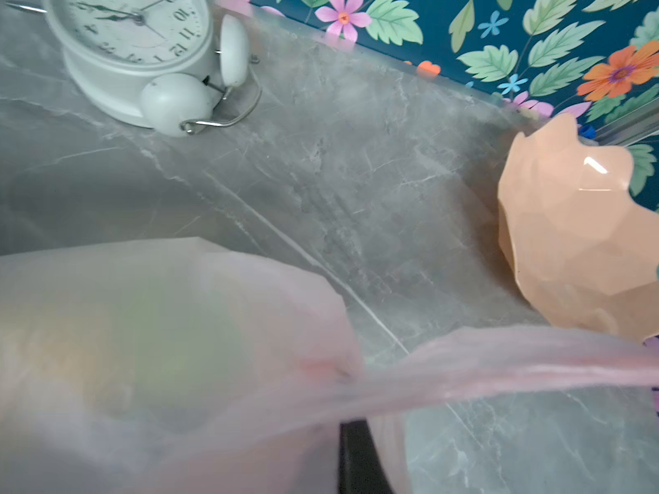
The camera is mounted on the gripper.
How far back from the lens is pixel (410,227)? (in inches)
11.3in
Distance of pixel (393,56) from the lens? (in inches)
14.1in
Could you estimate how far pixel (461,200) is from the camera? (in inches)
12.5in
Estimate the distance between the camera and pixel (27,111). (in inches)
8.4in
Q: distance between pixel (598,423) and pixel (461,200)? (in inches)
10.9in
What distance is pixel (361,103) from the camera at? (in inches)
12.0in
Find the distance between pixel (393,306) and the camera. (in inches)
10.4in
